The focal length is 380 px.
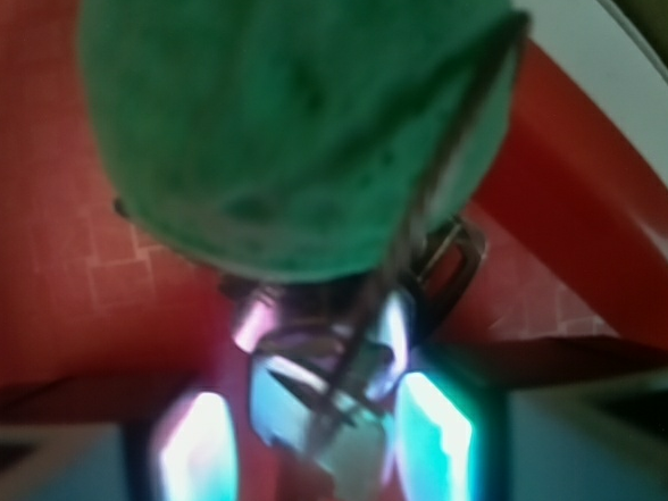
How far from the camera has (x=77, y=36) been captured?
51 mm

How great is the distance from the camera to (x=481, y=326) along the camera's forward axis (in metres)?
0.069

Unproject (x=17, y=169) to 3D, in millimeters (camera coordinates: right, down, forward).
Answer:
(-47, -12, 51)

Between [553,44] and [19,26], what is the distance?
0.092 metres

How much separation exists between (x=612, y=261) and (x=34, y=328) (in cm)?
9.8

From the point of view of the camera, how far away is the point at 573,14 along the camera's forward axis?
0.071 meters

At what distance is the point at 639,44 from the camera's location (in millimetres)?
77

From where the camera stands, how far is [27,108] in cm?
5.1

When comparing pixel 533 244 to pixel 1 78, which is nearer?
pixel 1 78

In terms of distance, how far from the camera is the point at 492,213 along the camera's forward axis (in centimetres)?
6.8

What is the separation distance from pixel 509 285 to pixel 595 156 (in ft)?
0.085

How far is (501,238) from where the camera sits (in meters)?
0.068

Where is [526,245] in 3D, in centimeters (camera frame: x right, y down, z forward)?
(3.6, -0.1, 7.0)

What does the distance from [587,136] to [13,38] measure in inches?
3.51

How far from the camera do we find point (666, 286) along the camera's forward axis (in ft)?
0.208

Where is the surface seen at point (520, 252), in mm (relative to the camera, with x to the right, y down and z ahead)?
(35, 0, 70)

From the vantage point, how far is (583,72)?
73 mm

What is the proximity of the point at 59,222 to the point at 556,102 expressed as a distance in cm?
7.8

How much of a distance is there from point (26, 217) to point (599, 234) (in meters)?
0.093
